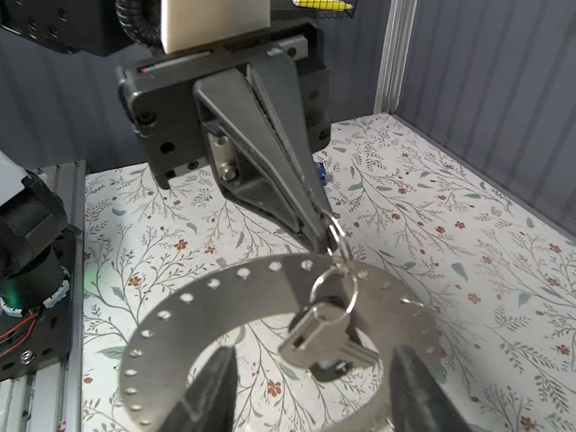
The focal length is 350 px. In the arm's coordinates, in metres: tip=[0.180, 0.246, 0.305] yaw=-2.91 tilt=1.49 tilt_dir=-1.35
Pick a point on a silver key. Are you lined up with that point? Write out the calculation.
Silver key: pixel (318, 341)
Going straight down, the gripper lands: below the image
Error right in the image ≈ 0.004 m
Error up in the image ≈ 0.021 m
Image right, in the arm's axes = (cos(yaw), sin(yaw)) = (cos(-2.91), sin(-2.91)) = (-0.973, -0.230)
Image up, in the arm's axes = (-sin(yaw), cos(yaw)) = (0.230, -0.973)
Move = error right × image right + error up × image up = 0.004 × (-0.973, -0.230) + 0.021 × (0.230, -0.973) = (0.001, -0.021) m
New position = tip + move = (0.180, 0.246) + (0.001, -0.021) = (0.181, 0.225) m
Length of the move = √(0.001² + (-0.021)²) = 0.021 m
Lined up (within 0.02 m)? 0.021 ≥ 0.02, so no
